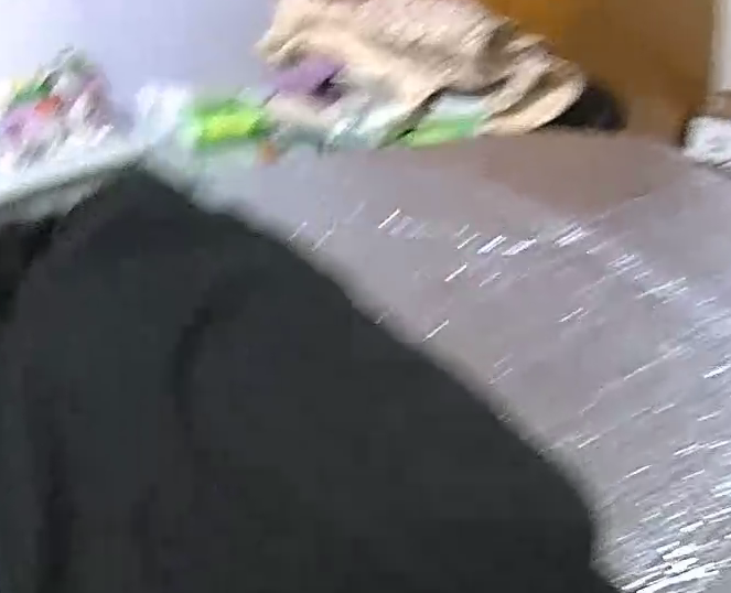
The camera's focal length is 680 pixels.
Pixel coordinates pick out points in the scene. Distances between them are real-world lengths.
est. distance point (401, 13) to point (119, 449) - 98.1 cm
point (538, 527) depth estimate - 21.2 cm
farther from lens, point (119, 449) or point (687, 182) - point (687, 182)
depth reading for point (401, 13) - 105.7 cm
